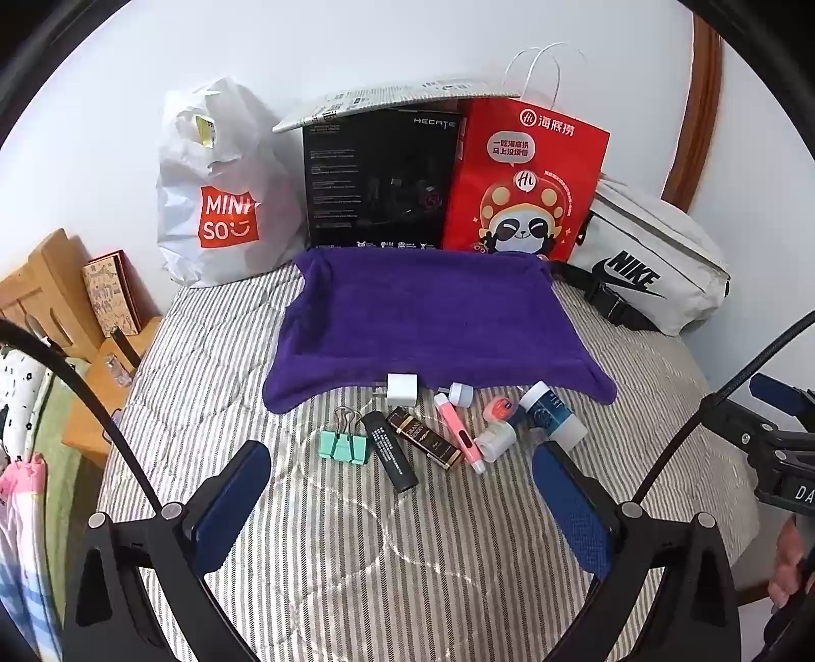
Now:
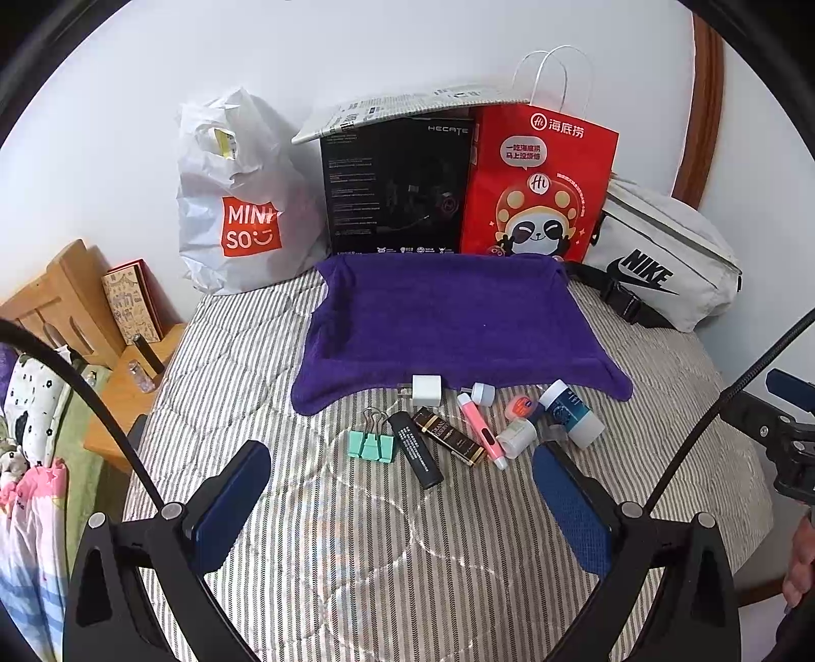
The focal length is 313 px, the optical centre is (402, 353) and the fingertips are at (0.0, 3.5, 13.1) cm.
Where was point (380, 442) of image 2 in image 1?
[352, 443]
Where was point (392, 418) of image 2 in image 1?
[366, 418]
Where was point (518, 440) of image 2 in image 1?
[497, 443]
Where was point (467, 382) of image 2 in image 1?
[444, 382]
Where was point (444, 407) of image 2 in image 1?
[420, 407]
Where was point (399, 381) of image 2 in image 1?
[375, 379]
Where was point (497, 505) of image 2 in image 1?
[475, 511]
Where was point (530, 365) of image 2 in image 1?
[510, 366]
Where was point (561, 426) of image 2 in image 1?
[542, 429]
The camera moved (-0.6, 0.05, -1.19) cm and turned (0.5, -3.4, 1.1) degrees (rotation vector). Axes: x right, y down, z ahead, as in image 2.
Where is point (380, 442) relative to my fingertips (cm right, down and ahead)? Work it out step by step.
Match in image 1: (352, 443)
Lens distortion: small
With the camera's turn undone = (352, 443) rotated by (-0.5, 3.4, -1.1) degrees = (373, 446)
Parallax in x = 373 - 380 = -7 px, too small to triangulate
Depth ~ 27.7 cm
Right of the camera ~ -2.0 cm
Down from the camera ~ 8.1 cm
From the fingertips = (right, down, depth) - fingertips = (-2.0, 8.1, 27.7) - (0.0, 3.5, 13.1) = (-2.0, 4.6, 14.6) cm
Between the fingers? no
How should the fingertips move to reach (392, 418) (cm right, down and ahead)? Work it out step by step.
Match in image 1: (366, 418)
Lens distortion: small
With the camera's turn undone = (366, 418) rotated by (-0.5, 3.4, -1.1) degrees = (386, 421)
Parallax in x = 386 - 392 = -6 px, too small to triangulate
Depth ~ 30.0 cm
Right of the camera = (x - centre x) * depth / focal length = (392 - 402) * 30.0 / 313 = -1.0 cm
Down from the camera = (y - centre y) * depth / focal length = (418 - 353) * 30.0 / 313 = 6.2 cm
From the fingertips = (right, down, depth) - fingertips = (-1.0, 6.2, 30.0) - (0.0, 3.5, 13.1) = (-1.0, 2.7, 16.9) cm
Between the fingers? no
